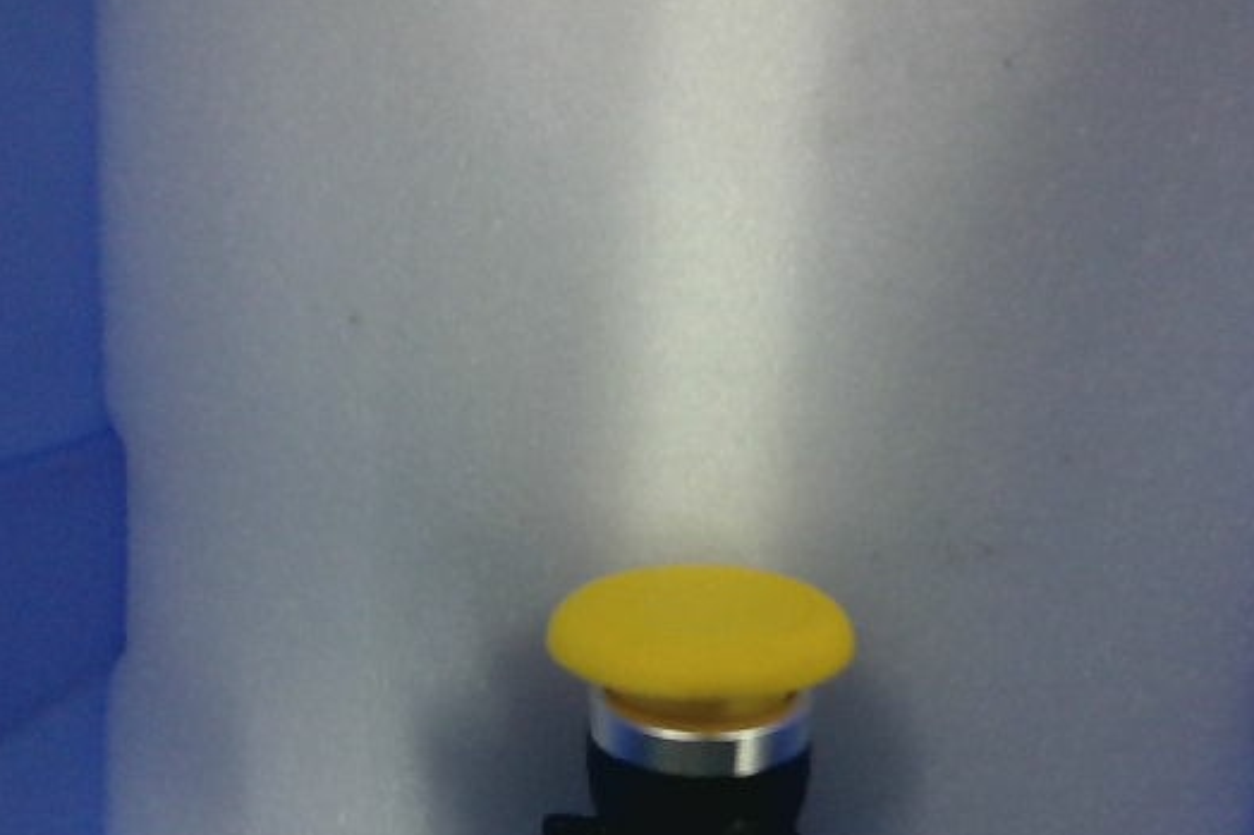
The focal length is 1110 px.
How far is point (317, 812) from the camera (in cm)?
17.1
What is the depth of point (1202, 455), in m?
0.163
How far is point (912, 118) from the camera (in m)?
0.153
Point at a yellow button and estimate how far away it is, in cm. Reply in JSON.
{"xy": [656, 632], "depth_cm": 14.4}
